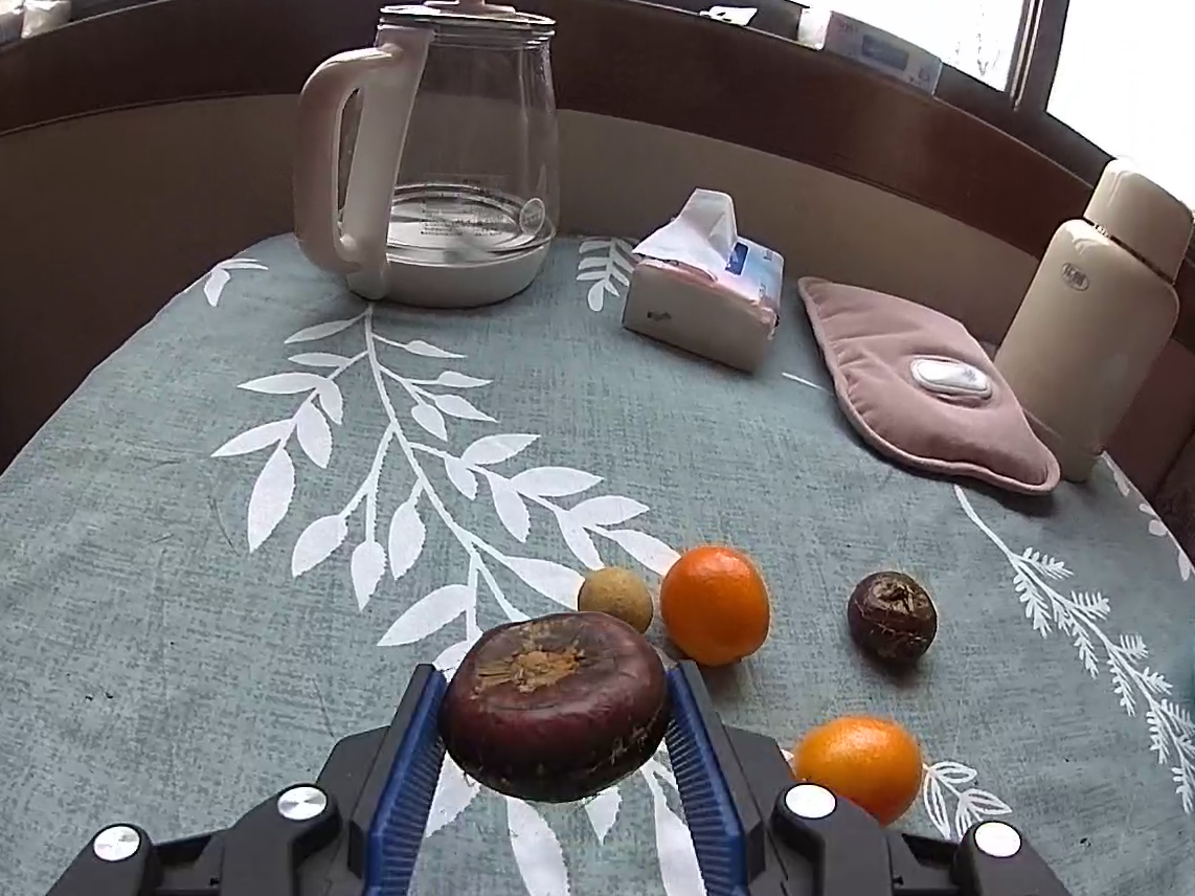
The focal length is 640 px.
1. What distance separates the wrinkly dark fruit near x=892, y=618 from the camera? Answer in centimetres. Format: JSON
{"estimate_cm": 22.2}
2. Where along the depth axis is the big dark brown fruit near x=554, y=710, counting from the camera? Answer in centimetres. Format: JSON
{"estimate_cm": 9.8}
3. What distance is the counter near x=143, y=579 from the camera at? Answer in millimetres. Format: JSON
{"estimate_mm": 194}
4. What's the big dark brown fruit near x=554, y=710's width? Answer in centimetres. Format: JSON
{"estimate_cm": 3.9}
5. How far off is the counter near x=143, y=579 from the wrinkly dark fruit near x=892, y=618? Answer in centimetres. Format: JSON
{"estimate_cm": 27.8}
